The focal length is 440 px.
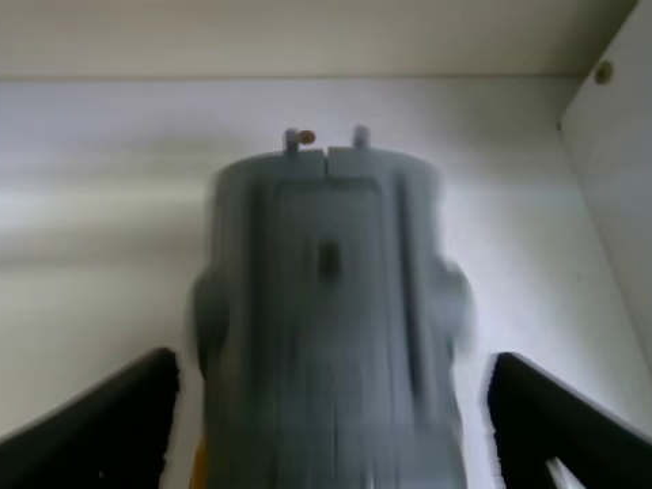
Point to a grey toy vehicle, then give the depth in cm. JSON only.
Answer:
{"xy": [323, 299], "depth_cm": 7.0}

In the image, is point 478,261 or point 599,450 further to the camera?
point 478,261

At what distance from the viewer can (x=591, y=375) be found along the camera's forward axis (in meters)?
0.14

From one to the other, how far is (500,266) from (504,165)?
0.149 feet

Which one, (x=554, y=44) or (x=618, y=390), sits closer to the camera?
(x=618, y=390)

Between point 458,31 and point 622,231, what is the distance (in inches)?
3.88

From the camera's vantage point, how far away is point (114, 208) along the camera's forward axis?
15.7cm

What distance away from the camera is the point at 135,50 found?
181 millimetres

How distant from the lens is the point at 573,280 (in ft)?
0.49

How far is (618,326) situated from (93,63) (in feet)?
0.73

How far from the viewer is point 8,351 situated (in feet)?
0.42

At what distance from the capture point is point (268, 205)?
78 mm

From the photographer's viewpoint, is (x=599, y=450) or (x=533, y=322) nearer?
(x=599, y=450)

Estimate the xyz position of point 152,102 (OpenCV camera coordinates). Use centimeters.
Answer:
(-7.4, -6.0, 18.4)

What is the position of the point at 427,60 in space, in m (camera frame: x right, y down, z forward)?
(0.043, -0.079, 0.192)

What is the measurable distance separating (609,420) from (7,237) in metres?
0.18

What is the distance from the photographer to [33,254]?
0.15 m

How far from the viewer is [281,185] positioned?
3.14 inches
